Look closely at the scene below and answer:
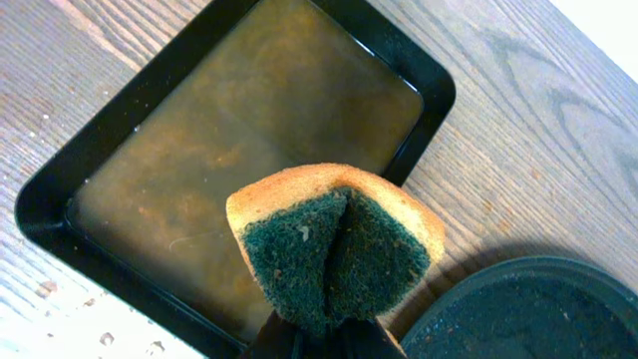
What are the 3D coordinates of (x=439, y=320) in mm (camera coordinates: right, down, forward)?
(100, 120, 275)

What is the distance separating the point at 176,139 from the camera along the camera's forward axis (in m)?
0.241

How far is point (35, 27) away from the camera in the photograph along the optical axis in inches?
9.05

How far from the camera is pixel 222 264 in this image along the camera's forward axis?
0.238 m

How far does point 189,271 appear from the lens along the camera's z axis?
23.2 cm

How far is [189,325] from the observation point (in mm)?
213

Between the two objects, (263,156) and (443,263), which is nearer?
(263,156)

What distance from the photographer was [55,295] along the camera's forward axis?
211mm

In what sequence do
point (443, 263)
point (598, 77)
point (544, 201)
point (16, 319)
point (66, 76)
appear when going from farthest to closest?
point (598, 77)
point (544, 201)
point (443, 263)
point (66, 76)
point (16, 319)

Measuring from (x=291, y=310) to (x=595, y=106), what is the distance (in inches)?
17.45

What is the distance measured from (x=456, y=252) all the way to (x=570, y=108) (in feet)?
0.713

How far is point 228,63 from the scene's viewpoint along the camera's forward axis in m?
0.258

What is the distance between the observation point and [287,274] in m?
0.068

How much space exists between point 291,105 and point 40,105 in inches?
6.98

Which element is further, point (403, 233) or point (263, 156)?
point (263, 156)

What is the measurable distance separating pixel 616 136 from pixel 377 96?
296mm

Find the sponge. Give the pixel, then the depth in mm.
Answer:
(334, 244), 74 mm

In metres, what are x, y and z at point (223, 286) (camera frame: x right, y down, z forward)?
(-0.072, 0.078, 0.237)
